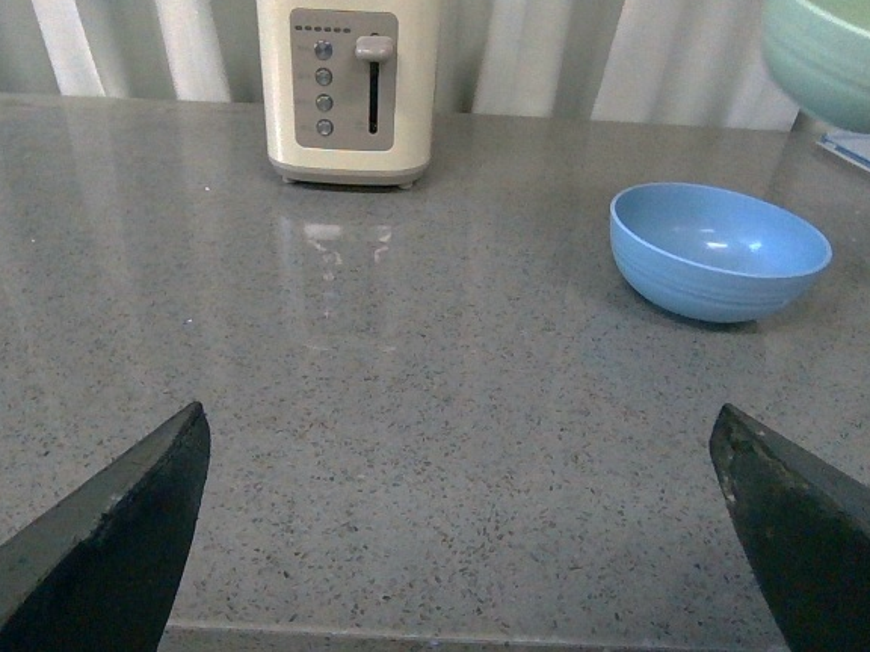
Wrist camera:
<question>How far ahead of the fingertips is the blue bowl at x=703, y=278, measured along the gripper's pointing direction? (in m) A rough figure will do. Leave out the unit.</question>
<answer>0.22</answer>
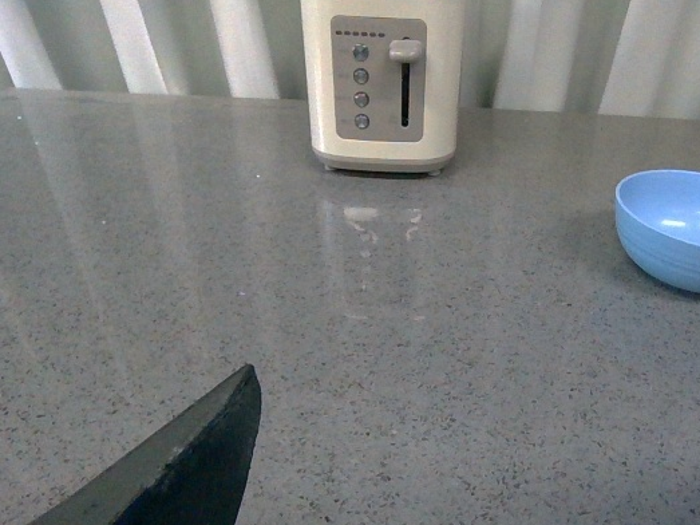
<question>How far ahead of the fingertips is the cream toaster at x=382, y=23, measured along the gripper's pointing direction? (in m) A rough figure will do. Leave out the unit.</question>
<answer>0.42</answer>
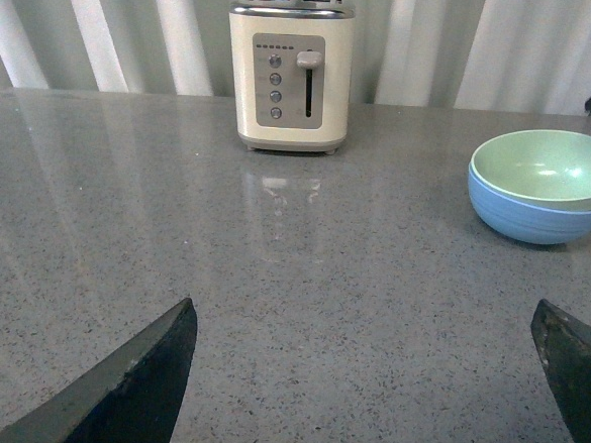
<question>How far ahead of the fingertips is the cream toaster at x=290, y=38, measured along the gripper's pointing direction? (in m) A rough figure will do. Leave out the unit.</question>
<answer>0.42</answer>
